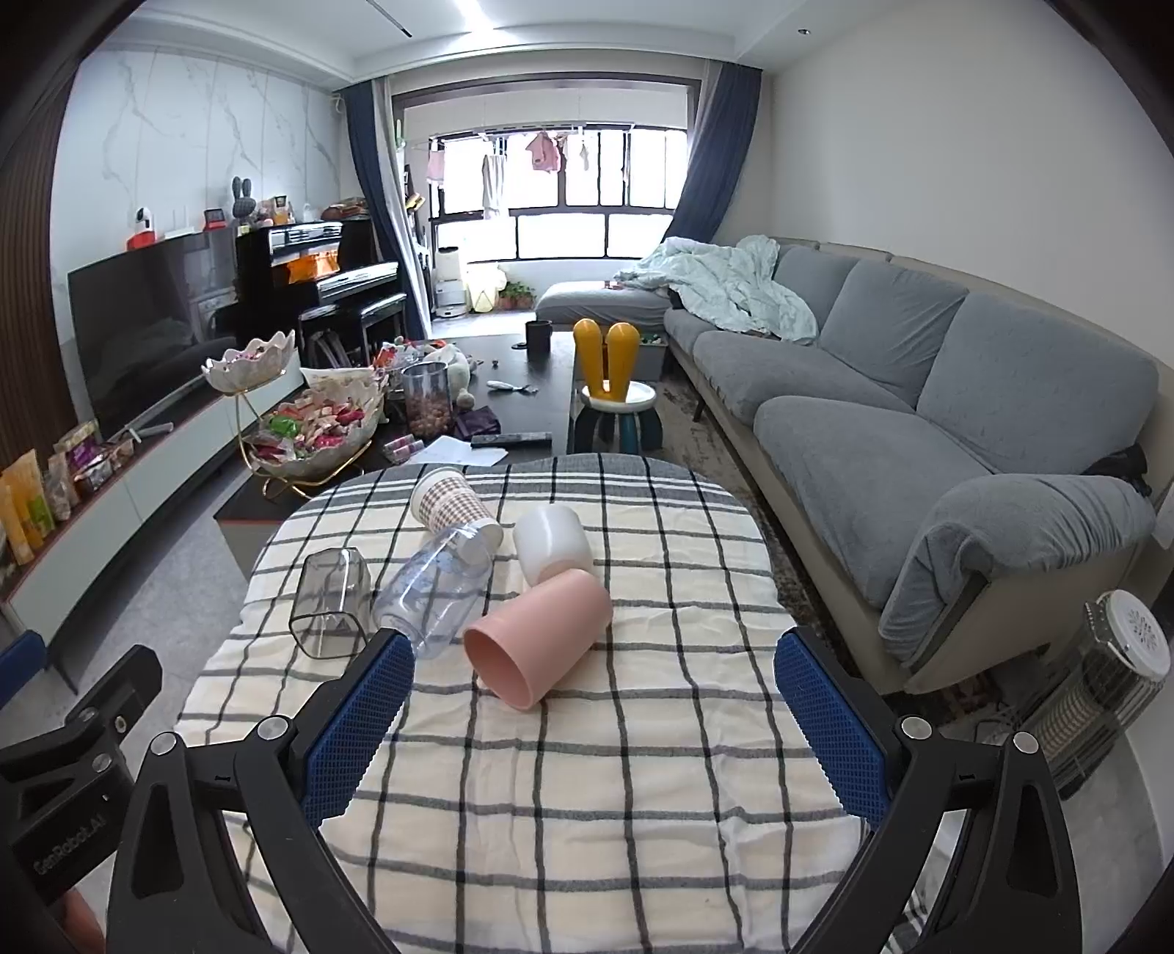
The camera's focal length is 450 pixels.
the pink cup seen at <527, 643> width, estimated: 6.5 cm
the paper cup seen at <446, 501> depth from viewpoint: 43.7 cm
Distance (the paper cup seen at <446, 501>, the white cup seen at <552, 544>): 12.6 cm
the snack bowl seen at <246, 369> or the pink cup seen at <527, 643> in front: The pink cup
